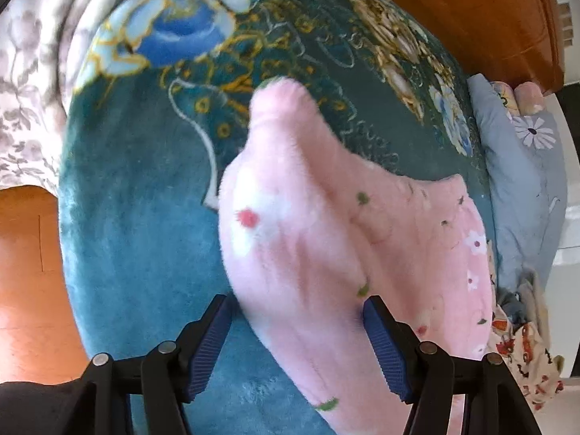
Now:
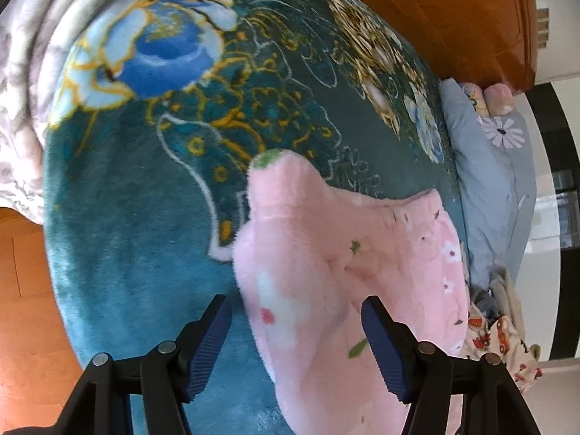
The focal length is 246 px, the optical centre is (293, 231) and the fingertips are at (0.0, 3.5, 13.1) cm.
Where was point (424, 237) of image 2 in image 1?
[445, 221]
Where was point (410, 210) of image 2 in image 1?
[429, 189]
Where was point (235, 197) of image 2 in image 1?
[236, 151]
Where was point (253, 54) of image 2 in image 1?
[265, 33]
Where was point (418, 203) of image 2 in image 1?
[439, 184]
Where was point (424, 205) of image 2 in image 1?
[445, 187]
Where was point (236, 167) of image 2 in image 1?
[240, 125]
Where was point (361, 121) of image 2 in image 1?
[379, 101]
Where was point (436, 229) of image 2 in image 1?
[460, 215]
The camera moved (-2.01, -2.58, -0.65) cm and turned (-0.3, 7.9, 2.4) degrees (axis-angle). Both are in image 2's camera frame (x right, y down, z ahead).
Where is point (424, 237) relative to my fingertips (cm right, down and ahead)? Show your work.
In image 1: (445, 221)
Lens distortion: too large to triangulate
Depth ~ 25.6 cm
Right of the camera ~ 15.1 cm
Down from the camera ~ 0.7 cm
Offset = (right, down, depth) - fingertips = (15.1, 0.7, 25.6) - (0.0, 3.5, 13.1) = (15.1, -2.8, 12.5) cm
Between the fingers? no
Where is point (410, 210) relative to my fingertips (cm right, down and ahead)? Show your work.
In image 1: (429, 189)
Lens distortion: too large to triangulate
Depth ~ 24.5 cm
Right of the camera ~ 12.7 cm
Down from the camera ~ -2.2 cm
Offset = (right, down, depth) - fingertips = (12.7, -2.2, 24.5) - (0.0, 3.5, 13.1) = (12.7, -5.7, 11.4) cm
Between the fingers? no
